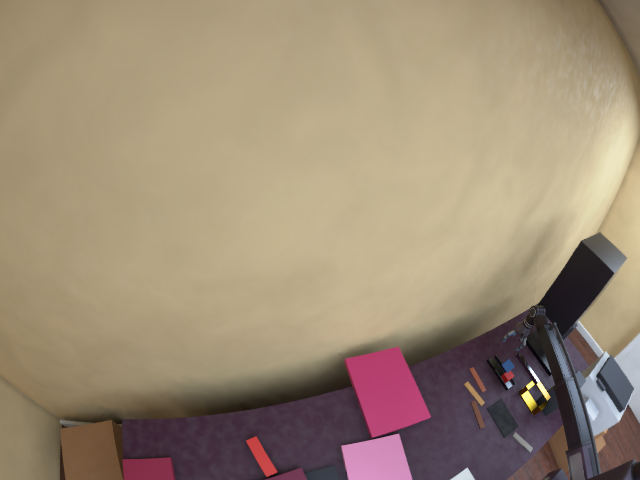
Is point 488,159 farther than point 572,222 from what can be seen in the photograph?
No

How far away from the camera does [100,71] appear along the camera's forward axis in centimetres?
37.9

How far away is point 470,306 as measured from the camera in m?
1.630

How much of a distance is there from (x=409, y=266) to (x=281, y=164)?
0.699 metres

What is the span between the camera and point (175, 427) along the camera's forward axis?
0.907 m

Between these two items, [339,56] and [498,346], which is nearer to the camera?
[339,56]

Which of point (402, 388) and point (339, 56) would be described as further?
point (402, 388)

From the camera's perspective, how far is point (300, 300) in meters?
1.012

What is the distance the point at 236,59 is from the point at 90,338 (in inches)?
44.57

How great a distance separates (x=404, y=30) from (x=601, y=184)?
2378 millimetres

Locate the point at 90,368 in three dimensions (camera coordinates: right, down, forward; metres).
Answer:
(-1.106, 0.619, 0.911)

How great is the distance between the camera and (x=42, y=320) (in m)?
0.670

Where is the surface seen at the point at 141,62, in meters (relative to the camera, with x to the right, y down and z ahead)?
(-0.371, -0.369, 0.409)

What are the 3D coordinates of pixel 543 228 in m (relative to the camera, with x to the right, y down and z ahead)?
(1.448, -0.074, 1.390)

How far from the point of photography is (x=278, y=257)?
851 millimetres

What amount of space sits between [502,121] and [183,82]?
996 millimetres

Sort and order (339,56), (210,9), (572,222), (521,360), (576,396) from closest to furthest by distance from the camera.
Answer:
(210,9)
(339,56)
(576,396)
(521,360)
(572,222)

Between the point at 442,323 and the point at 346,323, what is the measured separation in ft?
2.632

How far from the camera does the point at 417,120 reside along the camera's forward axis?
2.292 feet

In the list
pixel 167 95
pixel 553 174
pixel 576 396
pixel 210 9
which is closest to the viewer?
pixel 210 9

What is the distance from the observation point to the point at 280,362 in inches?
50.04

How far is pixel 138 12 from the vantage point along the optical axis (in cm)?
33.8

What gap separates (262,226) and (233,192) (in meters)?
0.136
